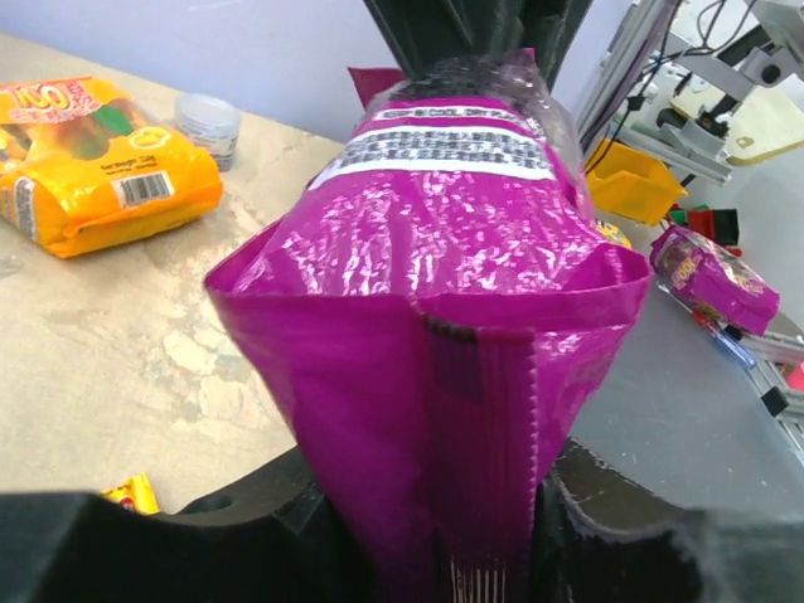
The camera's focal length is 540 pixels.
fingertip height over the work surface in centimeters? 22.5
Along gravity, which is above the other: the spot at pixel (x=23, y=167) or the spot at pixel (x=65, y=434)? spot at pixel (x=23, y=167)
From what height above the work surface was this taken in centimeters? 33.2
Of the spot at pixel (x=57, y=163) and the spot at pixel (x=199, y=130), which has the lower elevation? spot at pixel (x=199, y=130)
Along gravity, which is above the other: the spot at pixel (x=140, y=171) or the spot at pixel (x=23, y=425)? spot at pixel (x=140, y=171)
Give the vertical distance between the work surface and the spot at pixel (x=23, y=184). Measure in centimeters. 5.4
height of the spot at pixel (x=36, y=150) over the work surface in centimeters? 5.5
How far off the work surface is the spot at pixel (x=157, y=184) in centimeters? 5.4
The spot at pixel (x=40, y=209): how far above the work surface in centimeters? 4.3
